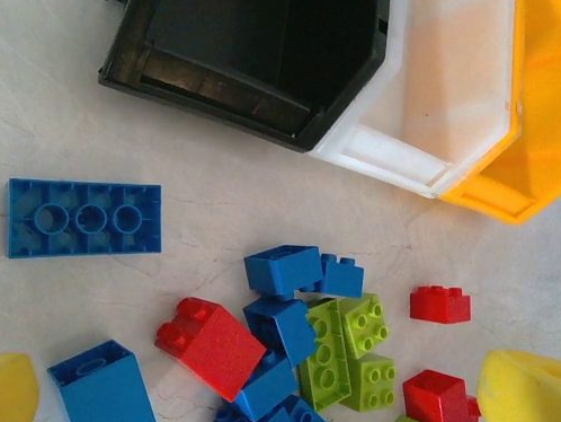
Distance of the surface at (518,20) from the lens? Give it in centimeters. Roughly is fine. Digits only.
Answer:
31
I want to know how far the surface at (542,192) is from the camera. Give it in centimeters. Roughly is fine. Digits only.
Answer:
38
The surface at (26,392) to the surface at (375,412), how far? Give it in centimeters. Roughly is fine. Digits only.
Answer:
28
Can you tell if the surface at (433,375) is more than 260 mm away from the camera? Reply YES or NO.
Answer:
YES
